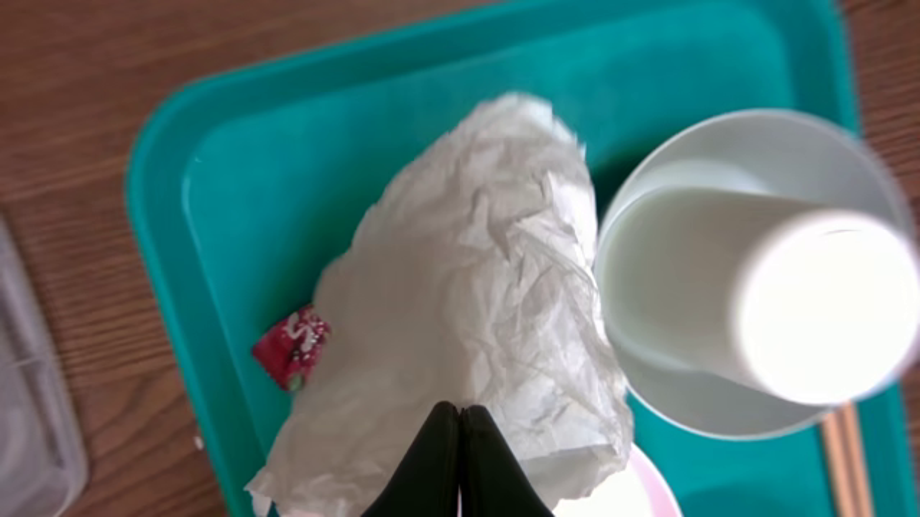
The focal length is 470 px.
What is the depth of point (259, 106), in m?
0.199
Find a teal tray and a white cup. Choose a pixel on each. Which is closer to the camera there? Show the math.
Teal tray: pixel (273, 150), depth ≈ 20.3 cm
White cup: pixel (758, 286), depth ≈ 12.6 cm
Comparison: 12.6 < 20.3
Closer: white cup
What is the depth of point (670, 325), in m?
0.159
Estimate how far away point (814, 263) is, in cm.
12.5
